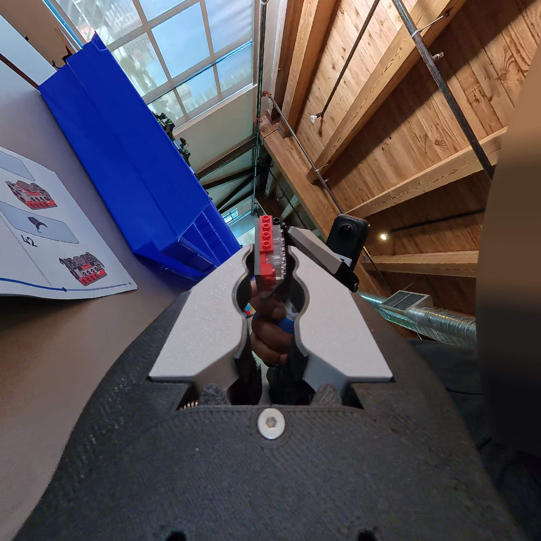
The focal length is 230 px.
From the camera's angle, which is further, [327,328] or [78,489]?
[327,328]

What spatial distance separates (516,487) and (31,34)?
348.9 centimetres

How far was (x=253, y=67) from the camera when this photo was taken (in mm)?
3688

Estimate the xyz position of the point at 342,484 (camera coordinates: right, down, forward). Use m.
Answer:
(0.013, 0.040, 0.042)

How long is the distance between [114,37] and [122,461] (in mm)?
3692

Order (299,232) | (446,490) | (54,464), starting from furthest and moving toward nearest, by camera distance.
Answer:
1. (299,232)
2. (54,464)
3. (446,490)

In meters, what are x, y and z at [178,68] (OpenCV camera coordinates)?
(-1.235, -2.698, 3.038)

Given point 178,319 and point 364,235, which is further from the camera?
point 364,235

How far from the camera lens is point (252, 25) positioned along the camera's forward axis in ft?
9.968

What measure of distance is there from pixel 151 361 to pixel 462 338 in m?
3.464

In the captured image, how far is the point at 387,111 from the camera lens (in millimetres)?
2854

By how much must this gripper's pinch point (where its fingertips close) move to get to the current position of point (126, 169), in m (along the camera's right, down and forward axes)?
(-0.165, -0.099, 0.107)

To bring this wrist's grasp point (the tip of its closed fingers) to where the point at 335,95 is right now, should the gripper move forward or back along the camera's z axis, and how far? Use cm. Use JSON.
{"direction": "forward", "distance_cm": 327.4}

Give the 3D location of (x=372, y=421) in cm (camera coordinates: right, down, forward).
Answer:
(2.3, 3.4, 5.1)

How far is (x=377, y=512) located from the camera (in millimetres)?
39

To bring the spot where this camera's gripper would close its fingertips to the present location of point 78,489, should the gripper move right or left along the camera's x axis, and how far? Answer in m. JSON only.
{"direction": "left", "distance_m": 0.037}

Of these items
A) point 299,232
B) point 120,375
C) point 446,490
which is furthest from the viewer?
point 299,232

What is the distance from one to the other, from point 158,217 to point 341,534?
269mm

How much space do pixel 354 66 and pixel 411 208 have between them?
6.718 ft

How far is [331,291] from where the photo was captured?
94 millimetres

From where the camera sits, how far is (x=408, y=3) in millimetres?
2033

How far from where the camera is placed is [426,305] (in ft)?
10.937

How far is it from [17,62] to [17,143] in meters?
0.217

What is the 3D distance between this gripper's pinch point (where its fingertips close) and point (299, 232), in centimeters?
2.2

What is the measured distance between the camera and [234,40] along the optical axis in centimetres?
311.3

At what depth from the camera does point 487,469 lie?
19.9 cm

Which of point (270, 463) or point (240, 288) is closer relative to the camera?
point (270, 463)
